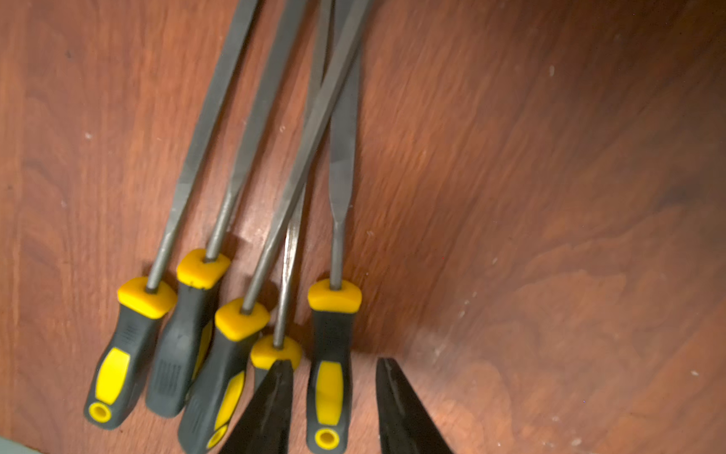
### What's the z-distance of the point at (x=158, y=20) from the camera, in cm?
It's about 7.5 cm away.

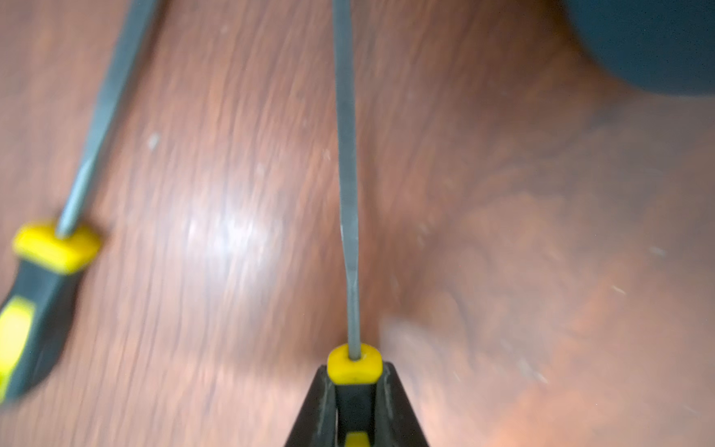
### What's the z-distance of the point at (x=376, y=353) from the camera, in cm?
It's about 9.0 cm away.

